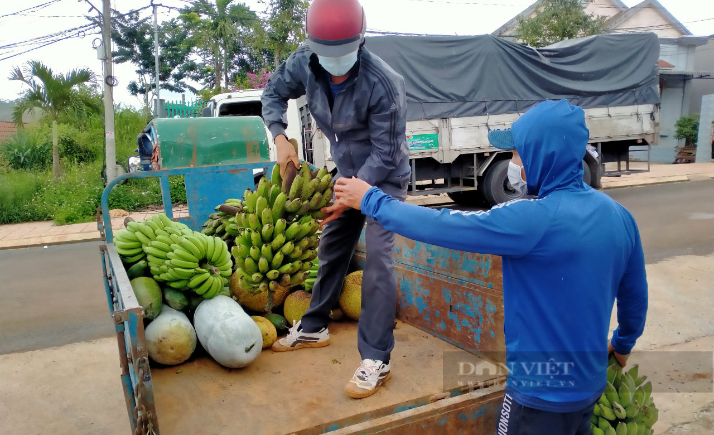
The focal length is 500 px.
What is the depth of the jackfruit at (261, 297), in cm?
309.4
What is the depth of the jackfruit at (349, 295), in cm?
313.7
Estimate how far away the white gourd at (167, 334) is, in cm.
245.5
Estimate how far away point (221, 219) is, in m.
3.561
